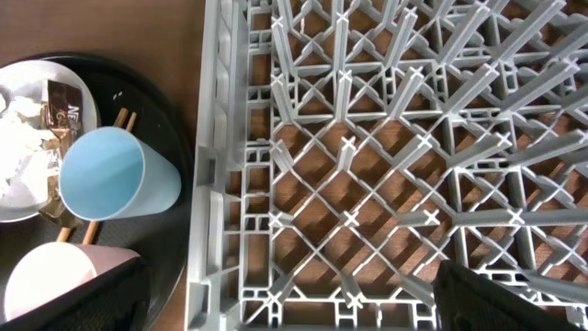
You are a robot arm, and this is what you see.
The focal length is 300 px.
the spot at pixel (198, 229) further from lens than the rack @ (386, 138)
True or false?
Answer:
false
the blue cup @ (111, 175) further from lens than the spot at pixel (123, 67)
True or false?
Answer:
false
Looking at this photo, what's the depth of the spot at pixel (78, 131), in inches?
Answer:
The camera is 13.0 inches from the spot at pixel (78, 131).
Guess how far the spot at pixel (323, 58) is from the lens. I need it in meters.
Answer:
About 0.322 meters.
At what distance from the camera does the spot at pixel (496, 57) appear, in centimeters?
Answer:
Maybe 29.4 centimeters.
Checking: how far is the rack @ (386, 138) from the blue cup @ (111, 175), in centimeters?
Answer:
About 27.6 centimeters, straight-line.
